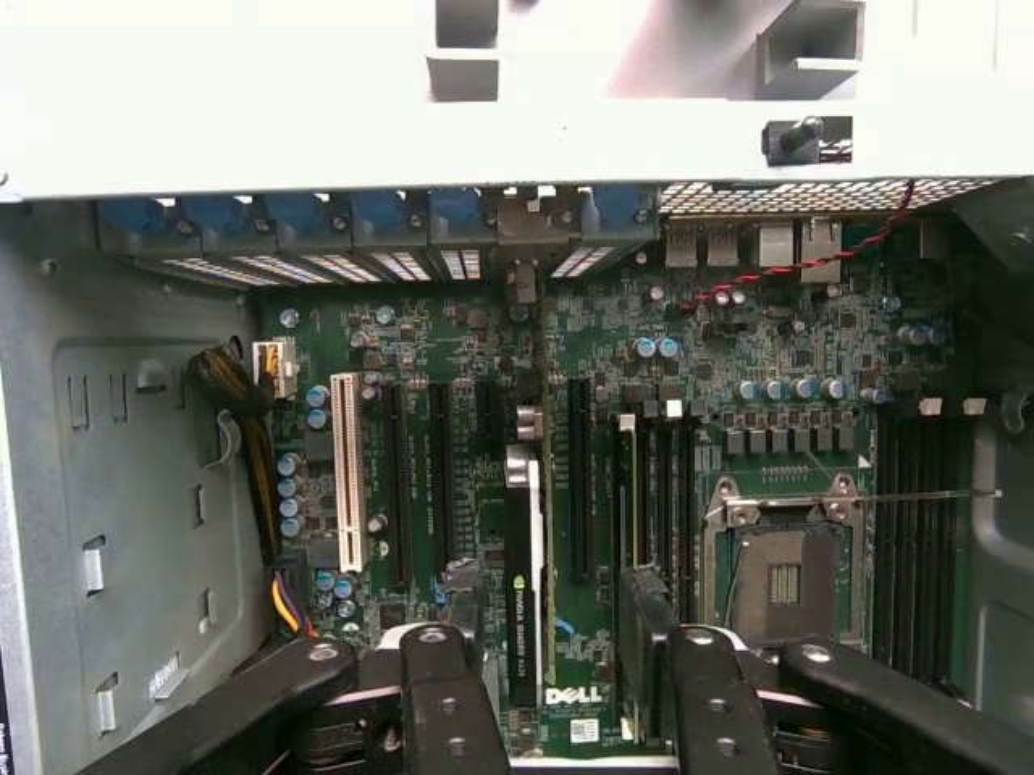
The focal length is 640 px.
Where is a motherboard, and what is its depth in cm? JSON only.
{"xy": [529, 448], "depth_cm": 22.6}
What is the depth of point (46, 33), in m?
0.280
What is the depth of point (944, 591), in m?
0.299
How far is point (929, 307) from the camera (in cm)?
29.1
